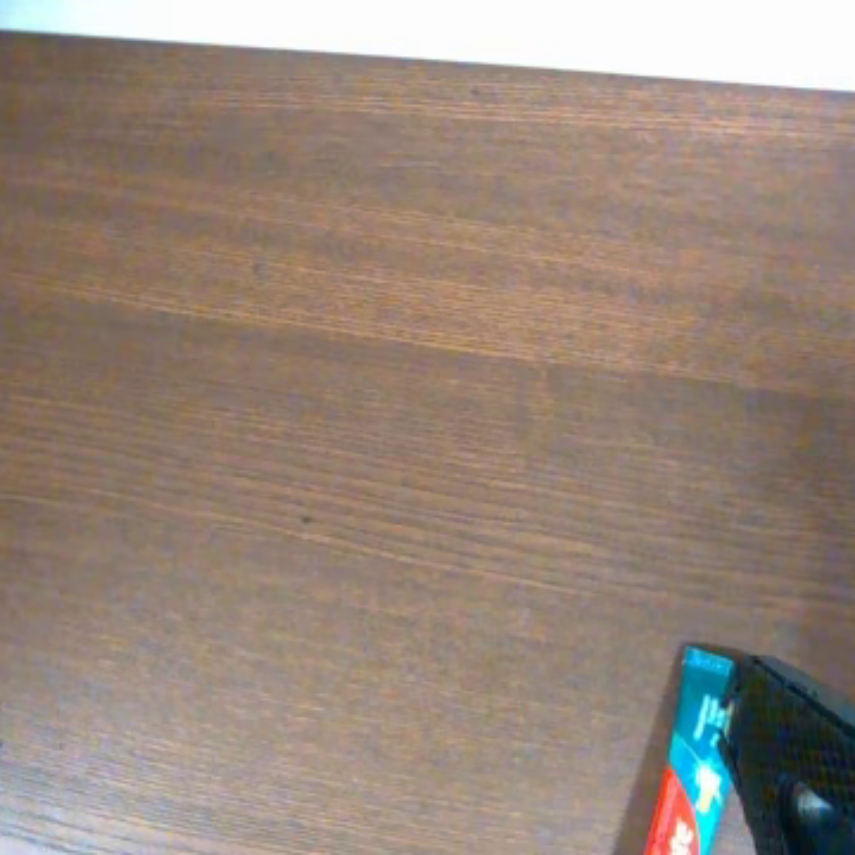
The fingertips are 27.1 cm off the table.
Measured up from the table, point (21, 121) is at 0.0 cm.
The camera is 36.9 cm above the table.
